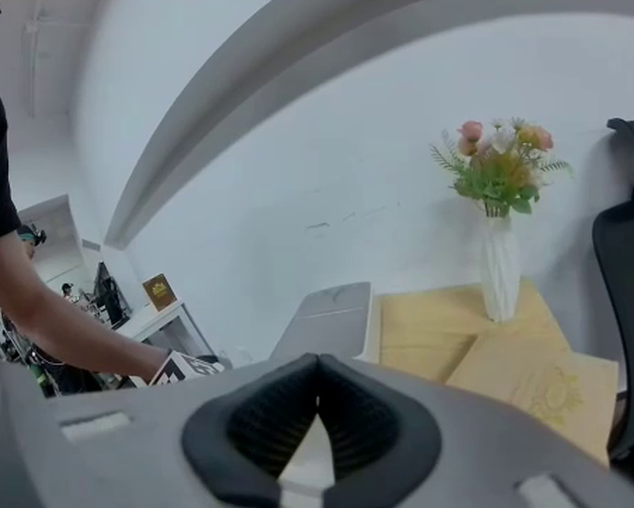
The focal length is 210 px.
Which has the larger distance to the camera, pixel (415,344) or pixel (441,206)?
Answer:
Pixel (441,206)
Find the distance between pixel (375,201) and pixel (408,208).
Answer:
Around 8.9cm
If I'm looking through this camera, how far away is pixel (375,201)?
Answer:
Around 53.3cm
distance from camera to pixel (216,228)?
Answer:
Around 84.5cm
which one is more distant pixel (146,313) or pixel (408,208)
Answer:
Pixel (146,313)
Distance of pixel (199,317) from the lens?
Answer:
Around 126.5cm
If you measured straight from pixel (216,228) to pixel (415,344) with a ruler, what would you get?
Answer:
Around 82.9cm
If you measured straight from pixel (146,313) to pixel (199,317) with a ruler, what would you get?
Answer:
Around 50.2cm
